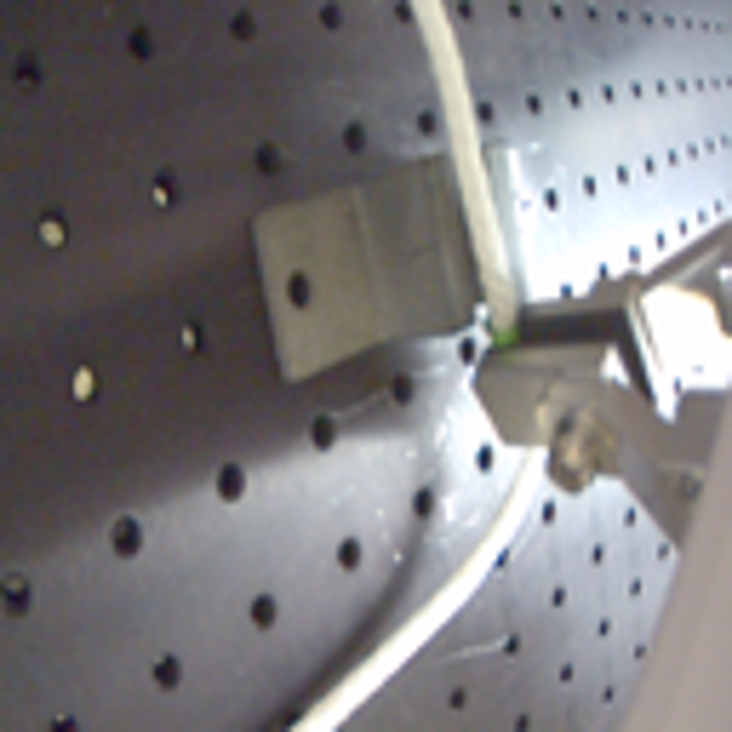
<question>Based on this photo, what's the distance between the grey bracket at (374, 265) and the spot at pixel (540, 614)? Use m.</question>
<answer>Close to 0.110 m.</answer>
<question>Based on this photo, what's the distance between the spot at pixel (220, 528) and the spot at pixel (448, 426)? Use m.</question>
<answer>Close to 0.069 m.</answer>
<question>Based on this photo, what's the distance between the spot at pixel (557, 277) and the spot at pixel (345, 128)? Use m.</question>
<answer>Close to 0.085 m.</answer>
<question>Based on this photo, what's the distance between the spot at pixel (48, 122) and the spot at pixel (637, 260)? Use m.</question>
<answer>Close to 0.214 m.</answer>
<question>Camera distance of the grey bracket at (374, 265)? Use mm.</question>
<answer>Somewhere near 145 mm.</answer>
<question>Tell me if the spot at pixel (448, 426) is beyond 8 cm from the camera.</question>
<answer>yes</answer>
